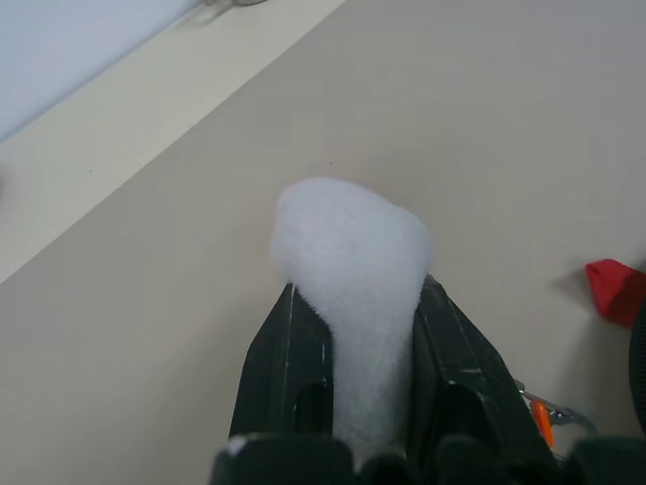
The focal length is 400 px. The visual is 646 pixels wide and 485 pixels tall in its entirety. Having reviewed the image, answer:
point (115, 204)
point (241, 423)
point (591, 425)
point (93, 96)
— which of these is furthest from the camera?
point (93, 96)

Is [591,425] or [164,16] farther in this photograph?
[164,16]

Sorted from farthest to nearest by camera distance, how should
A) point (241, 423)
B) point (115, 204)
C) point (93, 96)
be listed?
1. point (93, 96)
2. point (115, 204)
3. point (241, 423)

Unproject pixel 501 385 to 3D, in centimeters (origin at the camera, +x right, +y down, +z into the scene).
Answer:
(2.7, 2.2, 6.2)

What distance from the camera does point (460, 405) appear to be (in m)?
0.062

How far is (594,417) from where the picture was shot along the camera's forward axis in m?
0.153

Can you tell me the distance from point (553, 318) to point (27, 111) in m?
0.552

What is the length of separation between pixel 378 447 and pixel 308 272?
3.3 centimetres

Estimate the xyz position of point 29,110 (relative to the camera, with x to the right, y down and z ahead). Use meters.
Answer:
(-0.341, -0.152, 0.453)

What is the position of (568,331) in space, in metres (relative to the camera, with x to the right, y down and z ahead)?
(0.104, 0.038, 0.173)

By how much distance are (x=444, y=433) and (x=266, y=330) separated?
0.109 feet

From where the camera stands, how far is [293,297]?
7.4 centimetres

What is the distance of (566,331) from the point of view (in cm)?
17.3

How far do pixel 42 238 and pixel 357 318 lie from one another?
34.8cm

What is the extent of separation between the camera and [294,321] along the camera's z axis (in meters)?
0.068

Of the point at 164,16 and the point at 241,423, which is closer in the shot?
the point at 241,423

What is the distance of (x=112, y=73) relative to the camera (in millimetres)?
493

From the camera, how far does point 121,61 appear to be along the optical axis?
19.59 inches

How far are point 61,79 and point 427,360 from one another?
556 millimetres

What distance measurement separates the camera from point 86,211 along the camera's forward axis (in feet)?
1.085

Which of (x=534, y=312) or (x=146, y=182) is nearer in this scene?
(x=534, y=312)

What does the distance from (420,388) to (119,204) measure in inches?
12.60

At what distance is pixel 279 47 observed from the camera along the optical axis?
16.45 inches
